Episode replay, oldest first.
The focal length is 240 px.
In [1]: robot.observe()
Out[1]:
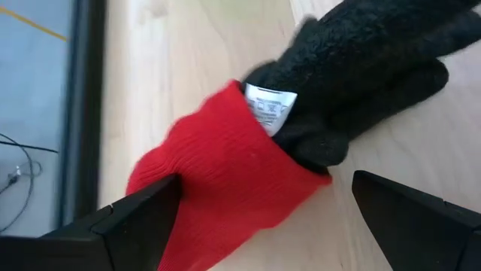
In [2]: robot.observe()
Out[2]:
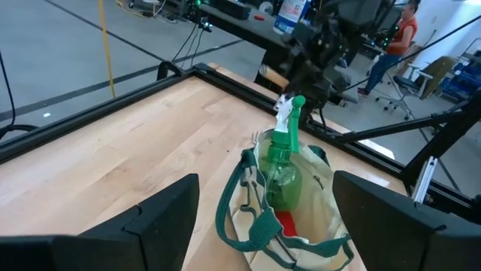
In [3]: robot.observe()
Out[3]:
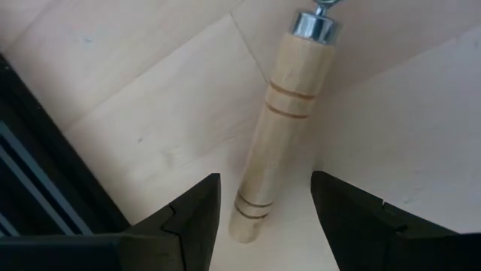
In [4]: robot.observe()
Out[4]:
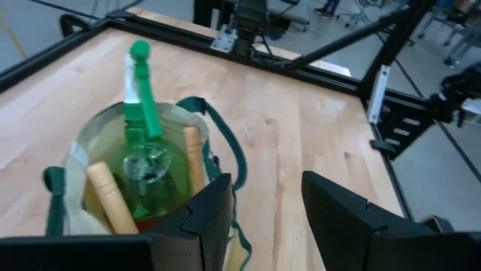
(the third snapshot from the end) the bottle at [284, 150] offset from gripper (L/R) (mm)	right by 51
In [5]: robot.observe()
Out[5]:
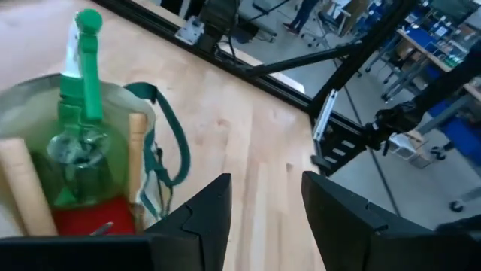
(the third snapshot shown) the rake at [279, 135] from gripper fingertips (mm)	32
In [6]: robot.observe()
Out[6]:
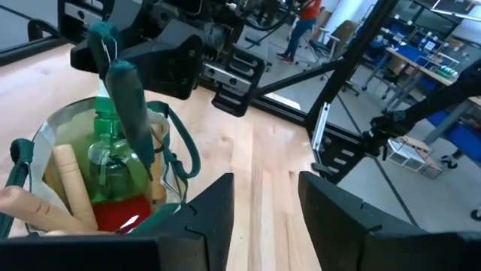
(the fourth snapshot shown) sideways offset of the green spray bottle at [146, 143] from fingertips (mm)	left by 105
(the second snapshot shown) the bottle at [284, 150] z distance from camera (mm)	358
